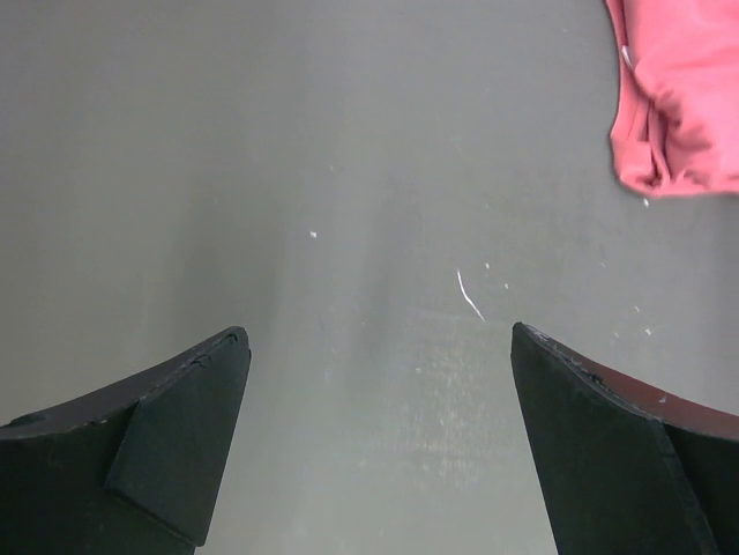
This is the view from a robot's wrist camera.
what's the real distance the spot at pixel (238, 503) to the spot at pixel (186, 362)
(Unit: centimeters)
21.9 cm.

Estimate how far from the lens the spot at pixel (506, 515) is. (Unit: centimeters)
32.3 cm.

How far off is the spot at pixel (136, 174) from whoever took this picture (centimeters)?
29.0 cm.

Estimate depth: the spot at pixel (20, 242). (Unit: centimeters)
27.3 cm.

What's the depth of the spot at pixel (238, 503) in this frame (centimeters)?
28.5 cm.

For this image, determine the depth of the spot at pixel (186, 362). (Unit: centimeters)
10.9 cm.

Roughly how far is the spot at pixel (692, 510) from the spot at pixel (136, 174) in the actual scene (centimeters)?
31.8 cm.

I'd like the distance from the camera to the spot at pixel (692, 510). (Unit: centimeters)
6.3 cm.

